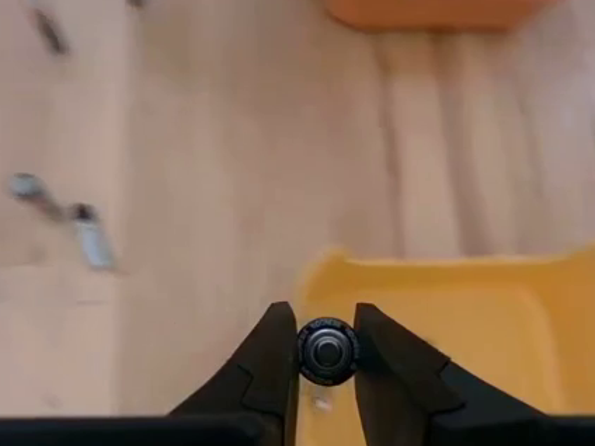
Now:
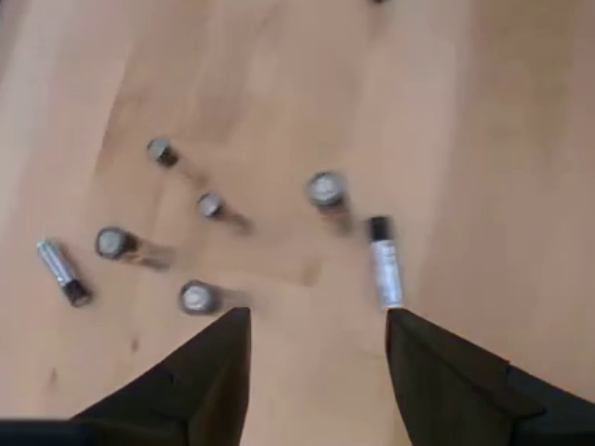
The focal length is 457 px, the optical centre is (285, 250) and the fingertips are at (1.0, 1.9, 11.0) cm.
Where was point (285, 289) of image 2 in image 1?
[14, 271]
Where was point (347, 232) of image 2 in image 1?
[57, 219]
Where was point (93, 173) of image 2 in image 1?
out of view
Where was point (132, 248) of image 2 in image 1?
out of view
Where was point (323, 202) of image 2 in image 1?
[21, 193]
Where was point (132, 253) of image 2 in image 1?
out of view
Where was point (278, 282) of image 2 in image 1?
[7, 267]
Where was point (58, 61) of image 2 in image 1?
out of view
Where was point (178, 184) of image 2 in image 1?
out of view
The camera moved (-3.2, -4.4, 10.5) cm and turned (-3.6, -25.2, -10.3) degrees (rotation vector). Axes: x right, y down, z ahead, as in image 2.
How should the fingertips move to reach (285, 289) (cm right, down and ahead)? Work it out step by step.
In image 1: (14, 271)
Lens distortion: small
With the camera's turn undone = (14, 271) rotated by (3.6, 25.2, 10.3) degrees = (243, 216)
Parallax in y = 216 - 289 = -73 px
Pixels from centre = 216 - 250 = -34 px
Depth = (focal length × move down - pixels from centre × move ahead) / parallax = (457 × (-4.4) - (-34) × 10.5) / (-73) = (-2010.8 - (-357)) / (-73) = -1653.8 / (-73) = 22.7 cm
Right of the camera = (x - centre x) × depth / focal length = (285 - 285) × 22.7 / 457 = 0.0 cm
Down from the camera = (y - centre y) × depth / focal length = (289 - 250) × 22.7 / 457 = 1.9 cm
Offset = (right, down, depth) - fingertips = (0.0, 1.9, 22.7) - (1.0, 1.9, 11.0) = (-1.0, 0.0, 11.7) cm
If I closed now, would that point be between the fingertips? no
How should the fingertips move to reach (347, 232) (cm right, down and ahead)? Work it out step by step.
In image 1: (57, 219)
Lens distortion: small
With the camera's turn undone = (57, 219) rotated by (3.6, 25.2, 10.3) degrees = (283, 175)
Parallax in x = 283 - 347 = -64 px
Pixels from centre = 283 - 285 = -2 px
Depth = (focal length × move right - pixels from centre × move ahead) / parallax = (457 × (-3.2) - (-2) × 10.5) / (-64) = (-1462.4 - (-21)) / (-64) = -1441.4 / (-64) = 22.5 cm
Right of the camera = (x - centre x) × depth / focal length = (347 - 285) × 22.5 / 457 = 3.1 cm
Down from the camera = (y - centre y) × depth / focal length = (232 - 250) × 22.5 / 457 = -0.9 cm
Offset = (right, down, depth) - fingertips = (3.1, -0.9, 22.5) - (1.0, 1.9, 11.0) = (2.1, -2.8, 11.5) cm
If I closed now, would that point be between the fingertips? no
